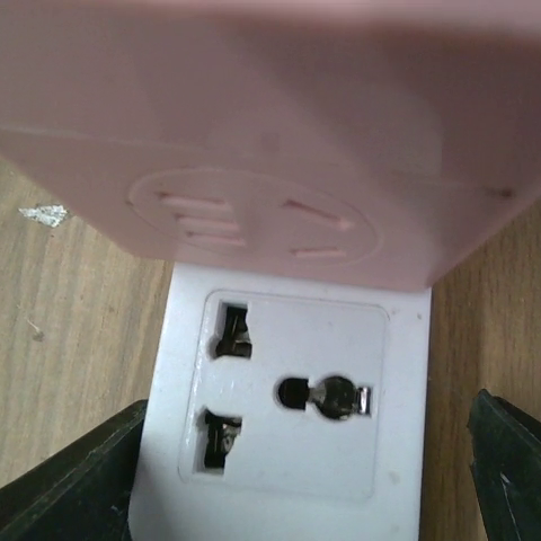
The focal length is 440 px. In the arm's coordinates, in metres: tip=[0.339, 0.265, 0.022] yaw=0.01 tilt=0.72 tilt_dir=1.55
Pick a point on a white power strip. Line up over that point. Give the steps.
White power strip: pixel (284, 428)
Spot straight below the gripper: (319, 423)
Gap right in the image ≈ -0.007 m
Gap up in the image ≈ 0.001 m
Image right, in the arm's axes = (cos(yaw), sin(yaw)) = (cos(0.01), sin(0.01)) = (1.000, 0.010)
Image up, in the arm's axes = (-sin(yaw), cos(yaw)) = (-0.010, 1.000)
Move = gap right × image right + gap up × image up = -0.007 × (1.000, 0.010) + 0.001 × (-0.010, 1.000) = (-0.007, 0.001) m
Goal = tip + move = (0.339, 0.265) + (-0.007, 0.001) = (0.332, 0.266) m
Length of the move = √((-0.007)² + 0.001²) = 0.007 m
Lined up before moving (within 0.02 m)? 0.007 < 0.02, so yes
